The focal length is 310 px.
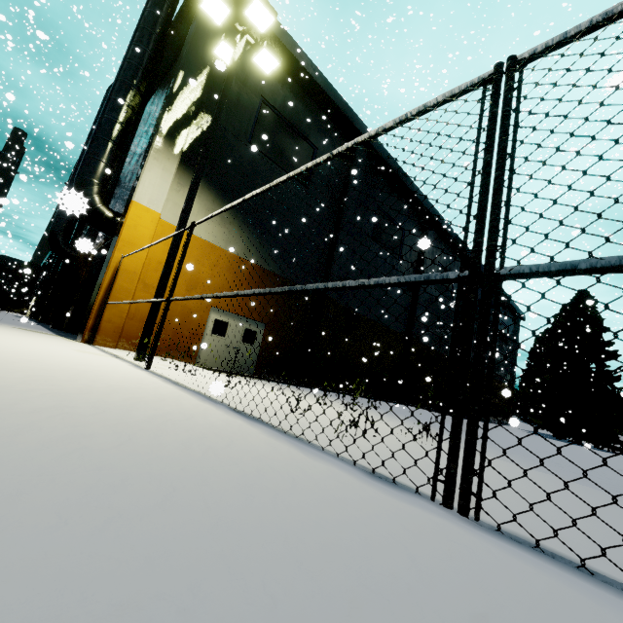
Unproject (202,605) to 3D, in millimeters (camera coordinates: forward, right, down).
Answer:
(686, -239, 648)

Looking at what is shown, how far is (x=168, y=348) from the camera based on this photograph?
11.9m

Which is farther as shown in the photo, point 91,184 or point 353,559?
point 91,184

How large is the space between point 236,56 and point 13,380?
1015 centimetres

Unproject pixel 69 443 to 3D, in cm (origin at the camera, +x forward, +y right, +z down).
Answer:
(143, -111, 60)

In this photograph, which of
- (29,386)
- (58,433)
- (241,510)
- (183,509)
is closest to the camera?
(183,509)

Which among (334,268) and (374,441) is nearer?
(374,441)

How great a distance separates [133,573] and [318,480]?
114 centimetres

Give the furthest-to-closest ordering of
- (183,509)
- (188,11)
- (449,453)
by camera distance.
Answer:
(188,11), (449,453), (183,509)

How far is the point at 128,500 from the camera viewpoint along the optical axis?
107 cm

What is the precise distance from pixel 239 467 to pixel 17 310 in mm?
57756

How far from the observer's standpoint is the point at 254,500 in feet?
4.14

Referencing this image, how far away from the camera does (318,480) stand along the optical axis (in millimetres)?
1737

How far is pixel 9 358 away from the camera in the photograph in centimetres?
352

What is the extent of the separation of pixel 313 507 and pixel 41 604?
0.96 m

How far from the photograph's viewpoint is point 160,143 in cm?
1119

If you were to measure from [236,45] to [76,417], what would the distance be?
11.0m

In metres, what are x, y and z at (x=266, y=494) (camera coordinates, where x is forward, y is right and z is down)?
(1.34, -0.19, 0.79)

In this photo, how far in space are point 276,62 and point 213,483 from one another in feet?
39.2

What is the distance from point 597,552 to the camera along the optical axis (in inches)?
60.4

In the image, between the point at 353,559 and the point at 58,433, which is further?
the point at 58,433

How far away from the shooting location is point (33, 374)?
2.91 metres

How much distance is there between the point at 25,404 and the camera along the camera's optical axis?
1.95 metres
